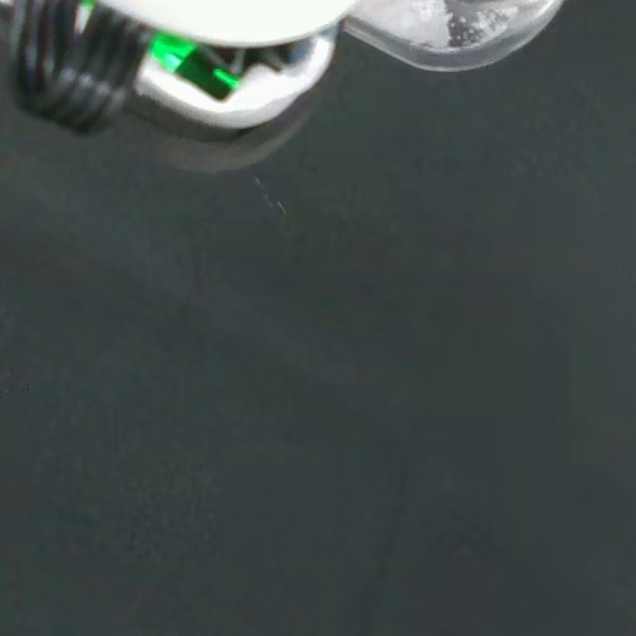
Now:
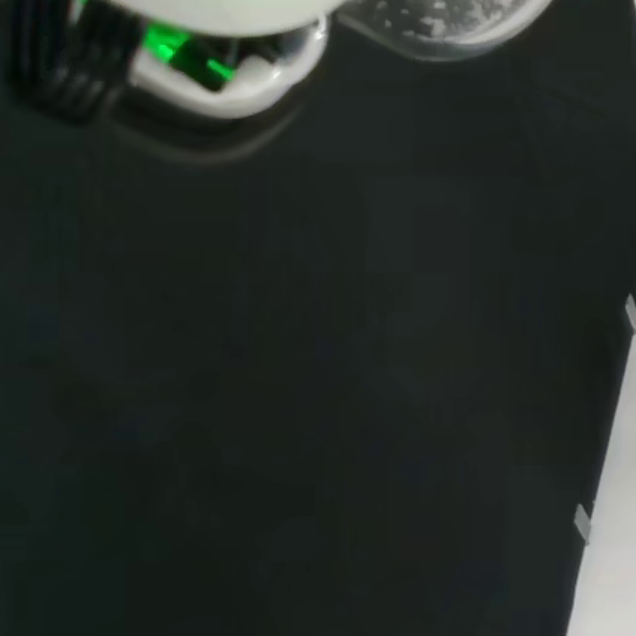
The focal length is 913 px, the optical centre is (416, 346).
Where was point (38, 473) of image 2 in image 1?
[297, 482]
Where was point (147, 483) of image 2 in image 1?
[401, 471]
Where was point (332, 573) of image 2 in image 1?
[611, 523]
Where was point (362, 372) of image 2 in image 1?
[584, 314]
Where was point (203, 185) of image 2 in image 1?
[373, 172]
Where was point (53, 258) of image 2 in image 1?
[254, 280]
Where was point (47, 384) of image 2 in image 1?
[282, 398]
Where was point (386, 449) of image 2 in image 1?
[632, 386]
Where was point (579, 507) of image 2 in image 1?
out of view
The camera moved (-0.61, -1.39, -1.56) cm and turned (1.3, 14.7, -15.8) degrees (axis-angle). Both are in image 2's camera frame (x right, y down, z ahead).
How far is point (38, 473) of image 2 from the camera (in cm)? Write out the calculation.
Same point in image 1: (297, 482)
Lens distortion: small
Corrected for the turn = (297, 482) rotated by (-1.3, -14.7, 15.8) degrees = (8, 440)
Disparity in y = 440 - 473 = -33 px
Pixels from centre = 440 - 346 = 94 px
Depth = (focal length × move down - pixels from centre × move ahead) / disparity = (913 × (-1.39) - 94 × (-1.56)) / (-33) = (-1269.07 - (-146.64)) / (-33) = -1122.43 / (-33) = 34.0 cm
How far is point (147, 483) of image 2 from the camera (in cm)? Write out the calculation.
Same point in image 1: (401, 471)
Lens distortion: small
Corrected for the turn = (401, 471) rotated by (-1.3, -14.7, 15.8) degrees = (124, 455)
Disparity in y = 455 - 483 = -28 px
Pixels from centre = 455 - 346 = 109 px
Depth = (focal length × move down - pixels from centre × move ahead) / disparity = (913 × (-1.39) - 109 × (-1.56)) / (-28) = (-1269.07 - (-170.04)) / (-28) = -1099.03 / (-28) = 39.3 cm
